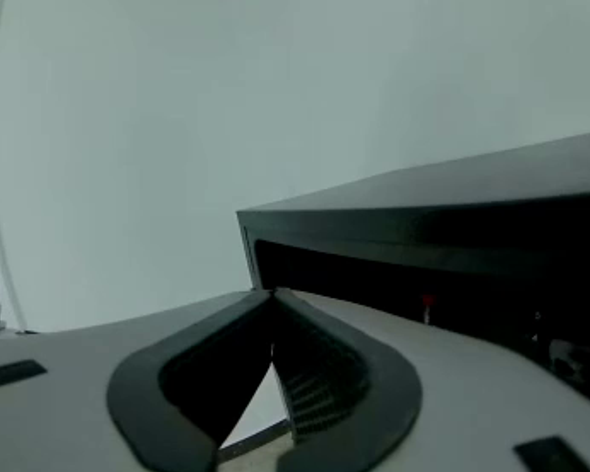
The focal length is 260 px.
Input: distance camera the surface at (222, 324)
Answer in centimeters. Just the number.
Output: 8.1
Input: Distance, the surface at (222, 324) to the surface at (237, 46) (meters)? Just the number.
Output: 0.996
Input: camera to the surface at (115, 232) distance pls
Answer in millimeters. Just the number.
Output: 678
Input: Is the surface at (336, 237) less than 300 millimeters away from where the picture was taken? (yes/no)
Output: yes
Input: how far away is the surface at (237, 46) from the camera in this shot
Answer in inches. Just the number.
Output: 29.7
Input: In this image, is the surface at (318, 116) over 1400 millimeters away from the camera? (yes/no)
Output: no
